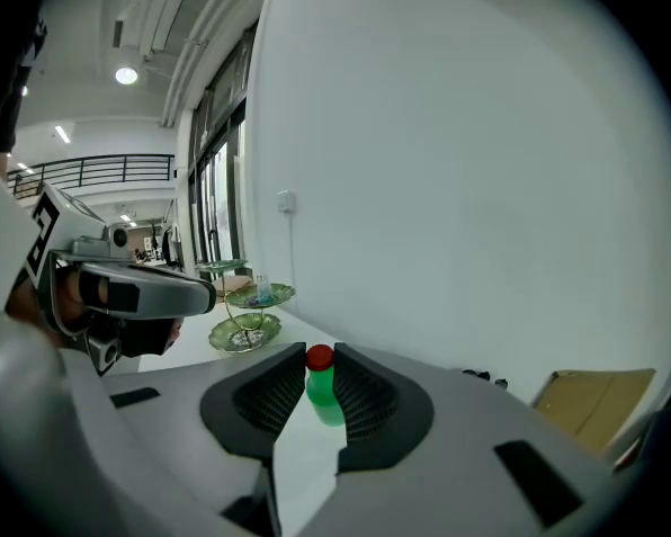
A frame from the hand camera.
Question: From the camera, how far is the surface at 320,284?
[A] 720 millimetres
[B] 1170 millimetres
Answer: A

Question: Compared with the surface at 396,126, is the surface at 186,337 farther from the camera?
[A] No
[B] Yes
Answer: B

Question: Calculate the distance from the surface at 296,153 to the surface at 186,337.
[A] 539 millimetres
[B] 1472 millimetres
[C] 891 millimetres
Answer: C

